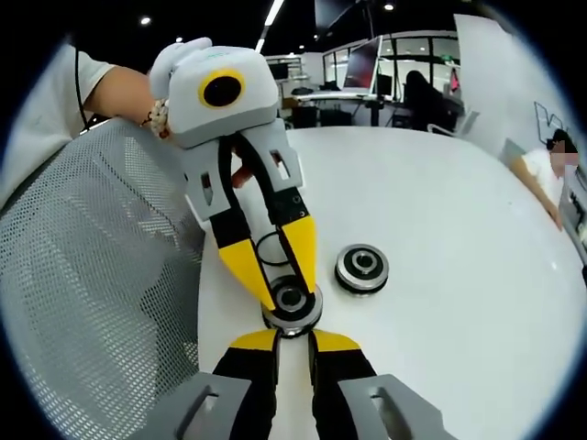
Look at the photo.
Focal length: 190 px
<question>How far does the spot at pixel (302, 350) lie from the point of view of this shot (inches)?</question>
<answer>4.5 in</answer>
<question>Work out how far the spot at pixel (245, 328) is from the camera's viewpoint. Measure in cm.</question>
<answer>12.6 cm</answer>
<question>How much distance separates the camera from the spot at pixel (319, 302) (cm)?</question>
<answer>12.1 cm</answer>
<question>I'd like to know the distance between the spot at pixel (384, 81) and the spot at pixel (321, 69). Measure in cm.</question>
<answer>264.9 cm</answer>
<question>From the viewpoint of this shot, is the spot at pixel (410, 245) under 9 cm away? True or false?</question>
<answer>false</answer>
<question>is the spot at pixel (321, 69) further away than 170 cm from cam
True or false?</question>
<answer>true</answer>
